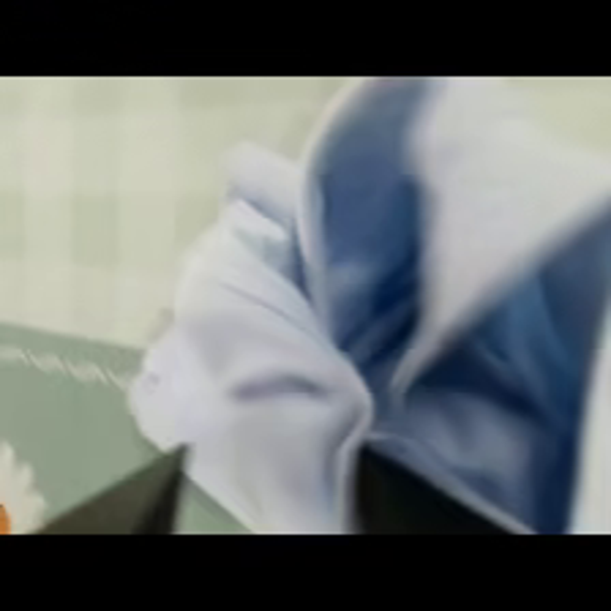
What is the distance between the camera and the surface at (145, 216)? 31.2 cm
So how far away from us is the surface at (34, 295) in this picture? 36.8 cm
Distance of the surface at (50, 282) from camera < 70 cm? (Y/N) Y
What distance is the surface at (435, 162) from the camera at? 24.0 cm
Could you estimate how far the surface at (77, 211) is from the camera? 33.9 cm
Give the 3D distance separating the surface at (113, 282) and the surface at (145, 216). 4.2 cm
